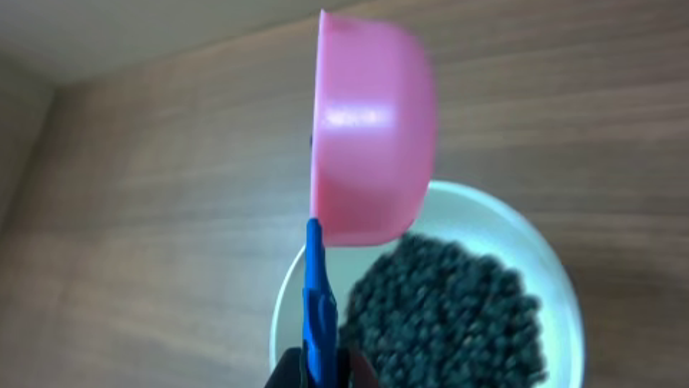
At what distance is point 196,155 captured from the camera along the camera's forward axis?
0.55 m

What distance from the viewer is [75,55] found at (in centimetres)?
71.3

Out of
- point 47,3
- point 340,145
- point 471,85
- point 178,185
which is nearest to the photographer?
point 340,145

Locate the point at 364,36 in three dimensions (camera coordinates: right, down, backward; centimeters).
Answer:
(0.5, -4.3, -12.7)

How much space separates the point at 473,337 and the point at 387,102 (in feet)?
0.63

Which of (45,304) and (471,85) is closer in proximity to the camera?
(471,85)

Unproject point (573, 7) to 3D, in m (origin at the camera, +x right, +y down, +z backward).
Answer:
(0.179, -0.146, -0.369)

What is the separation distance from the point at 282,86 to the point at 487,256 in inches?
12.44

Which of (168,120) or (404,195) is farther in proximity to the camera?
(168,120)

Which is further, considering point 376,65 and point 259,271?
point 259,271

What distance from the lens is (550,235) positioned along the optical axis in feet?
1.05

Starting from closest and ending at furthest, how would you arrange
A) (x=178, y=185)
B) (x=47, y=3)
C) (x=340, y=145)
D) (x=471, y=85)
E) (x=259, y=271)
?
(x=340, y=145), (x=471, y=85), (x=259, y=271), (x=178, y=185), (x=47, y=3)

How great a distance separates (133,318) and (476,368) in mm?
396

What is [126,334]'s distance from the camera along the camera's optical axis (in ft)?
1.66

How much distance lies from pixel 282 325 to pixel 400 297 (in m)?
0.07

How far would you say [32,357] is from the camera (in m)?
0.58

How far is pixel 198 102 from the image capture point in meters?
0.58

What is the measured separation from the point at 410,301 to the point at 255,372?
0.19m

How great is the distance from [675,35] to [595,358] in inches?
8.86

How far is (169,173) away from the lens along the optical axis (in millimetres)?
564

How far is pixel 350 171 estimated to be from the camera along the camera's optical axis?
0.12 m

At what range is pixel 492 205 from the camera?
0.24 m

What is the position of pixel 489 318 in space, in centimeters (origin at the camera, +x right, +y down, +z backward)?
(8.3, 7.2, -26.8)
